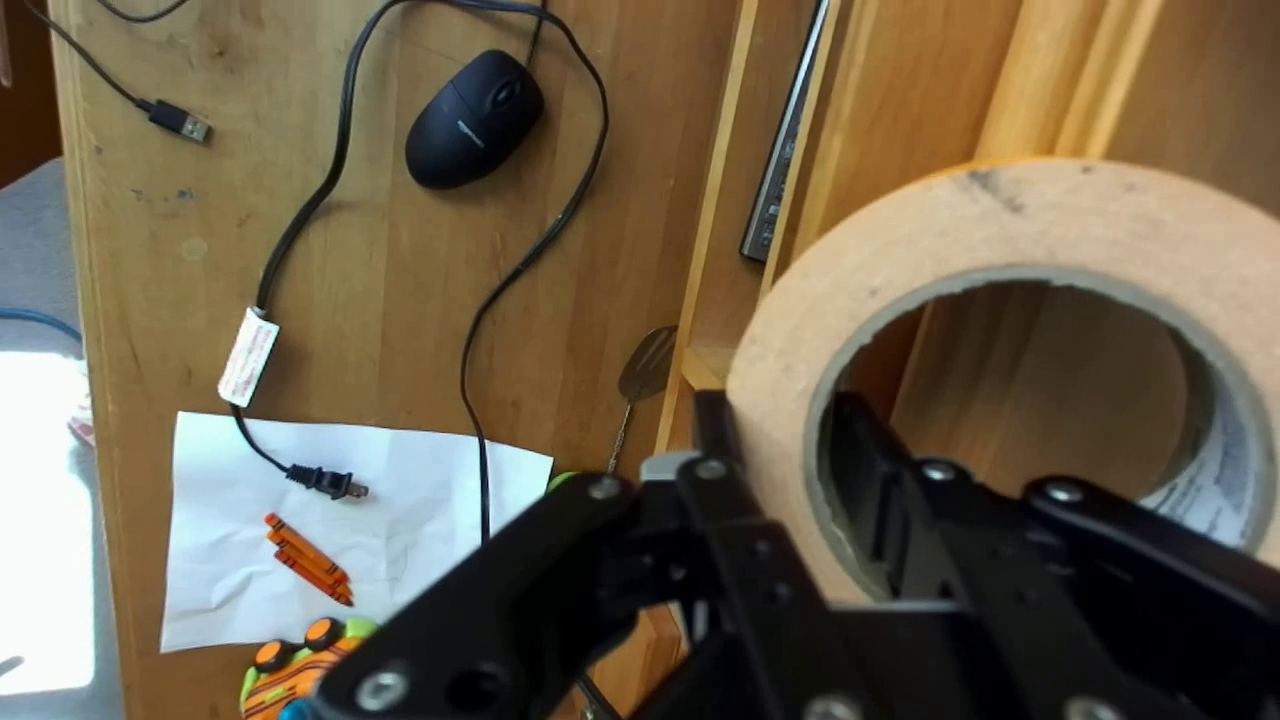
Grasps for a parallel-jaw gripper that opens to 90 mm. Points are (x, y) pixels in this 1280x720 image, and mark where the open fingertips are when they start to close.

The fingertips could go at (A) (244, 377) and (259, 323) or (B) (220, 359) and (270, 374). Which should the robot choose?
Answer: B

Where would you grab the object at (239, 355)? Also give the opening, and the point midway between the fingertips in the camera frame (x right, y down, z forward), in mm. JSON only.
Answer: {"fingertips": [[218, 340], [283, 360]], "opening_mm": 43, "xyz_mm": [-279, -9, 522]}

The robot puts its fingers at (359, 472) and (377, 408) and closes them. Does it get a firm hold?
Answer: No

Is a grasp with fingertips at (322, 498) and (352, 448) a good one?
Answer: Yes

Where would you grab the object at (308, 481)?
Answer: [[317, 496], [349, 446]]

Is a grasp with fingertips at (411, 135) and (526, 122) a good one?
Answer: No

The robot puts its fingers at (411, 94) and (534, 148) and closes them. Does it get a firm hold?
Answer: Yes

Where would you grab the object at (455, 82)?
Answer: [[422, 81], [516, 167]]

